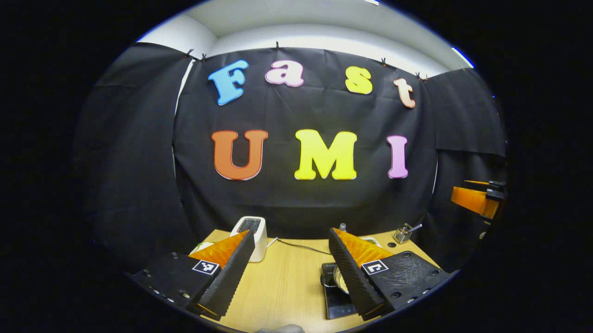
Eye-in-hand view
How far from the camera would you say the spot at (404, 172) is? about 649 mm
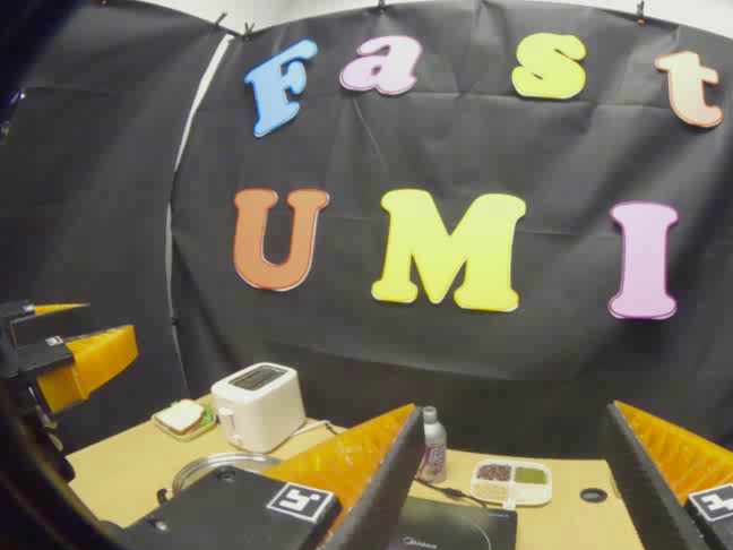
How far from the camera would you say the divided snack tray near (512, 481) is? about 559 mm
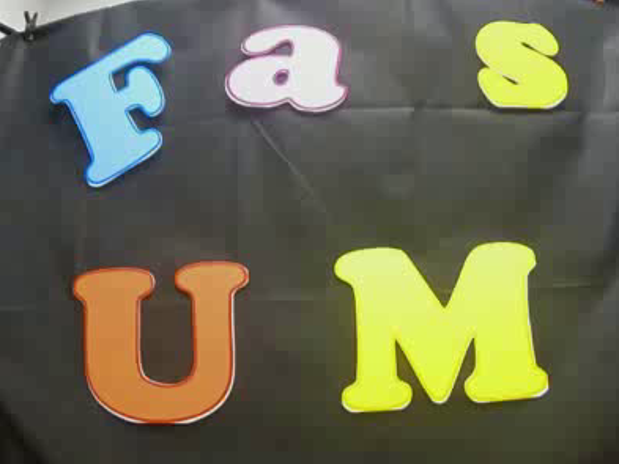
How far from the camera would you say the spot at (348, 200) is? about 689 mm
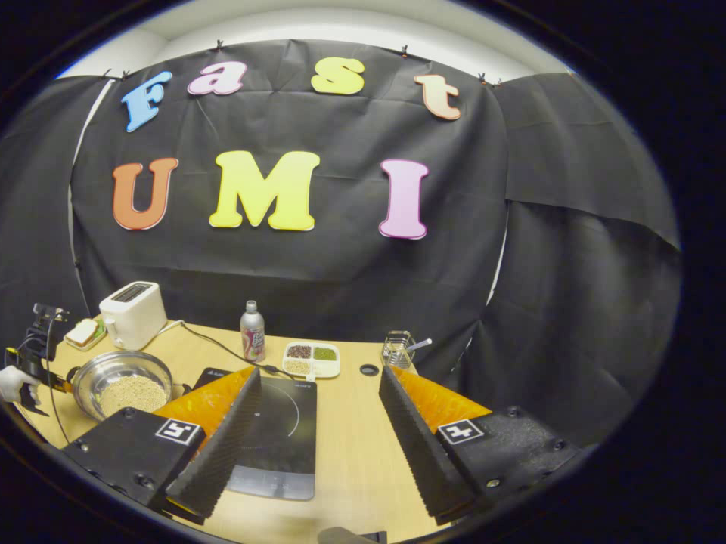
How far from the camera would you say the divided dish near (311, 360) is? about 606 mm
